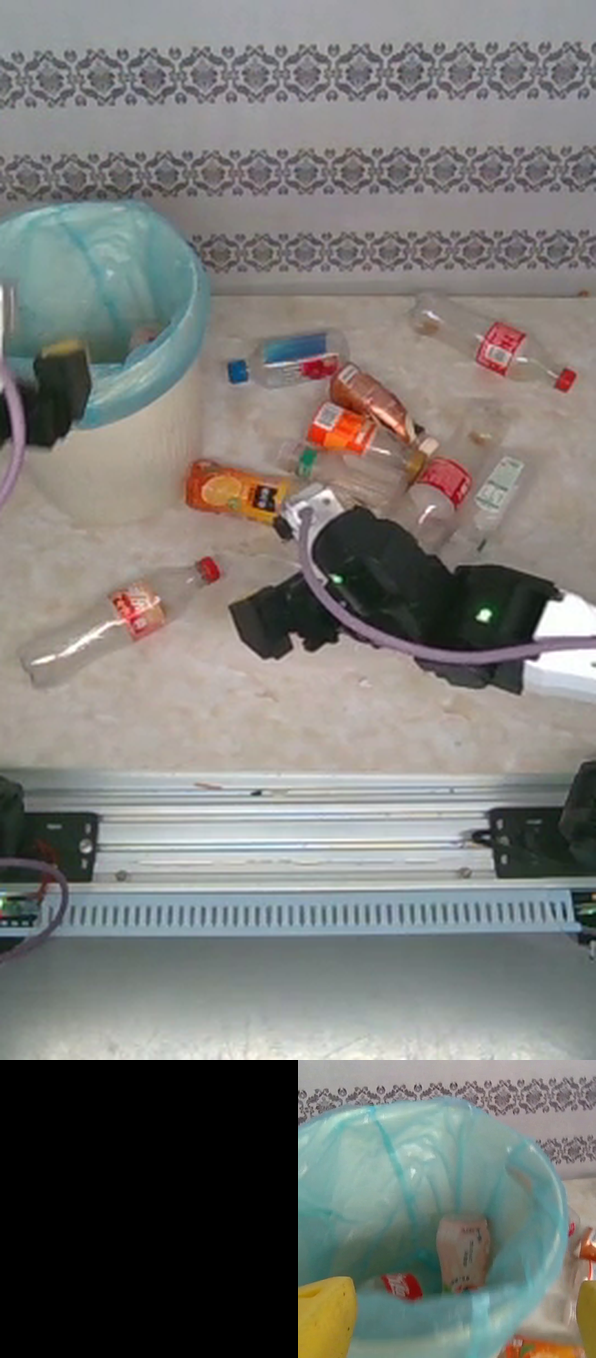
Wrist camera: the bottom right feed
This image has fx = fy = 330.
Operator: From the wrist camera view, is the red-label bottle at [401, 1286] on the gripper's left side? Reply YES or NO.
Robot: YES.
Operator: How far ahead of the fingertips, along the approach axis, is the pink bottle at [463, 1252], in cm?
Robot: Estimated 23.8 cm.
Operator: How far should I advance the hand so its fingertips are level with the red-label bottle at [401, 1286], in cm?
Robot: Roughly 22.2 cm ahead of the tips.
